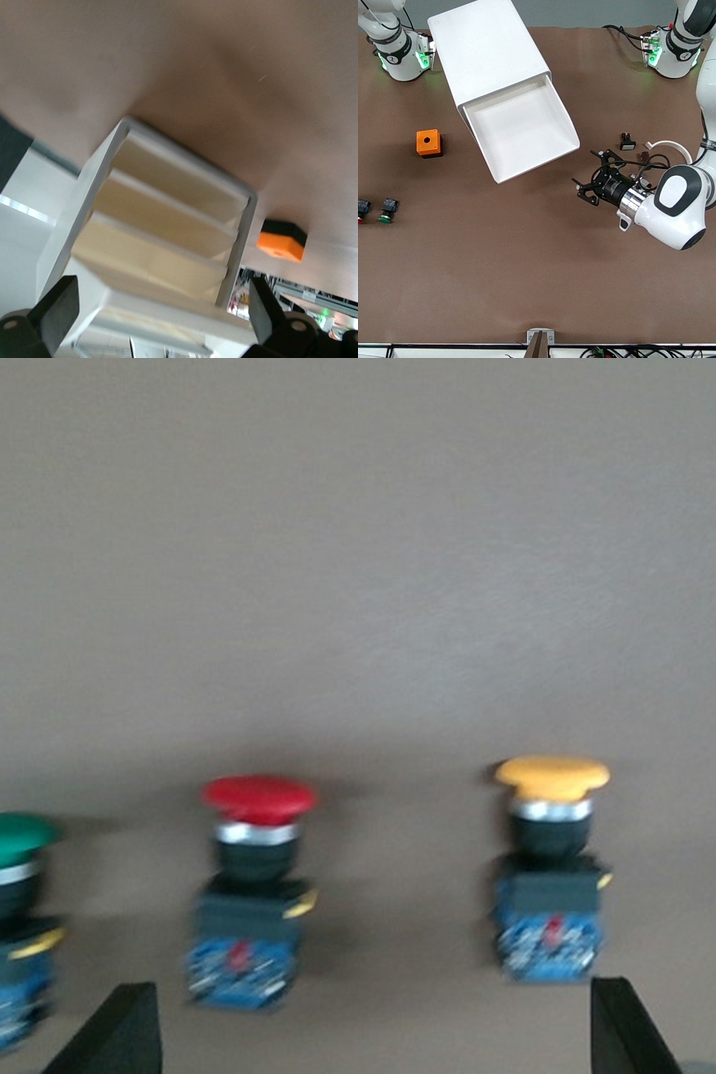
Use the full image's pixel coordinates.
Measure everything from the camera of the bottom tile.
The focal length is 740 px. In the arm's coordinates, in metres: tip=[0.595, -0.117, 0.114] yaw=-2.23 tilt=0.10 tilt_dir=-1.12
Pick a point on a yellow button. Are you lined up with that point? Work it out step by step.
Yellow button: at (553, 866)
Going straight down, the gripper lands at: (378, 874)
Error right in the picture ≈ 0.064 m
Error up in the picture ≈ 0.005 m
Picture right, in the arm's axes = (cos(yaw), sin(yaw)) = (cos(-2.23), sin(-2.23)) = (-0.612, -0.790)
Picture up, in the arm's axes = (-sin(yaw), cos(yaw)) = (0.790, -0.612)
Move = error right × picture right + error up × picture up = 0.064 × (-0.612, -0.790) + 0.005 × (0.790, -0.612) = (-0.035, -0.054) m
Target = tip + move = (0.595, -0.117) + (-0.035, -0.054) = (0.560, -0.171) m
Distance to move = √((-0.035)² + (-0.054)²) = 0.064 m
Lined up (within 0.02 m)? 0.064 ≥ 0.02, so no
